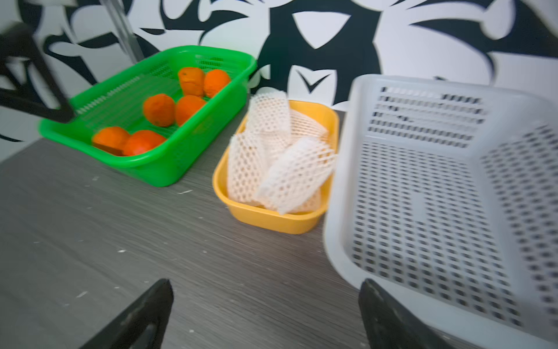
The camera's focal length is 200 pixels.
Depth to the spot at pixel (182, 153), please.
A: 0.525 m
B: 0.321 m
C: 0.120 m
D: 0.196 m
Answer:
B: 0.321 m
What depth would a depth sensor at the camera report for the spot at pixel (88, 194)?
A: 0.603 m
B: 1.040 m
C: 0.350 m
D: 0.203 m
Answer:
C: 0.350 m
The spot at pixel (393, 302) or the spot at pixel (104, 101): which one is nearer the camera?
A: the spot at pixel (104, 101)
B: the spot at pixel (393, 302)
Answer:
B: the spot at pixel (393, 302)
Guess how far the spot at pixel (109, 13) is from the lens.
A: 2.450 m
B: 1.186 m
C: 0.574 m
Answer:
C: 0.574 m
The spot at pixel (59, 188) further away than the spot at pixel (86, 252)?
A: No
B: Yes
Answer:
B: Yes
How far is it from the spot at pixel (104, 101) over to the spot at pixel (88, 194)?
A: 0.098 m
B: 0.177 m
Answer:
B: 0.177 m
